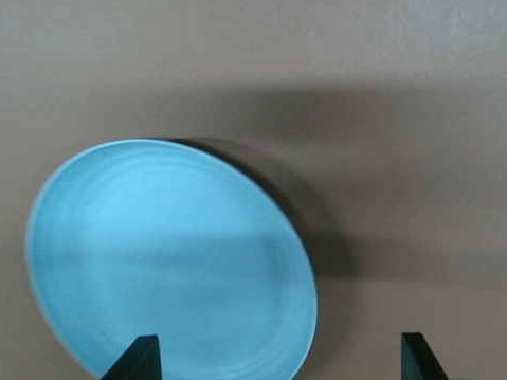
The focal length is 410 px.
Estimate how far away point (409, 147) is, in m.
0.23
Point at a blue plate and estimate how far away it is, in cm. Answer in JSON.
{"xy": [152, 238], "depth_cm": 28.1}
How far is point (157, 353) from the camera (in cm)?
14.8
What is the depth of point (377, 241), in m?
0.25
